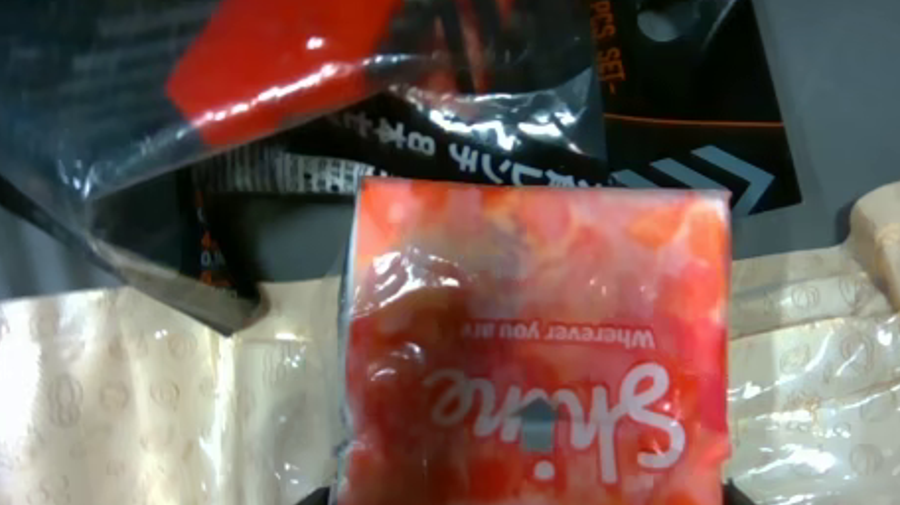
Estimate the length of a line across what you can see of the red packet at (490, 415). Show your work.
Actual span: about 4.6 cm
Endpoints: (351, 413), (726, 421)
Span in the image = sqrt((726 - 351)^2 + (421 - 413)^2) = 375 px
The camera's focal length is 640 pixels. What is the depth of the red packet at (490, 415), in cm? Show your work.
Distance = focal length * actual span / span in the image = 640 * 4.6 / 375 = 7.9 cm
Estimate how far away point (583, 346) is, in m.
0.08
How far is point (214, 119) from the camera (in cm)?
8.6
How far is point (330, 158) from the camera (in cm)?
10.8
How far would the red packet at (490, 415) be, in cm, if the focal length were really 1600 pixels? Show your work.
Distance = focal length * actual span / span in the image = 1600 * 4.6 / 375 = 19.6 cm
